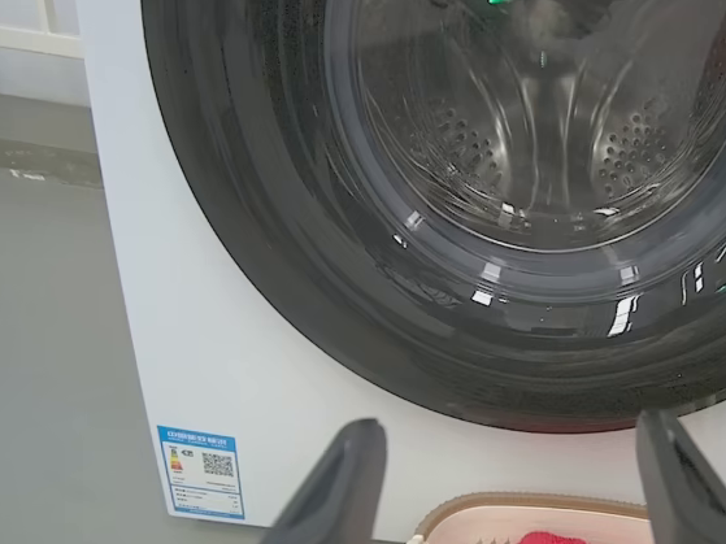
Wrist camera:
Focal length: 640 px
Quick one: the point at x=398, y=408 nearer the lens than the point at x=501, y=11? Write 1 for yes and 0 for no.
0
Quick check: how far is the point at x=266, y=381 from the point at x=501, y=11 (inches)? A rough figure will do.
~13 in
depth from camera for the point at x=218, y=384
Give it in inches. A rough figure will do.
~21 in
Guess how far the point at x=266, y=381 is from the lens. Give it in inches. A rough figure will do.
~21 in
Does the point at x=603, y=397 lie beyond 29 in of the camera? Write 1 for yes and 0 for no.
0
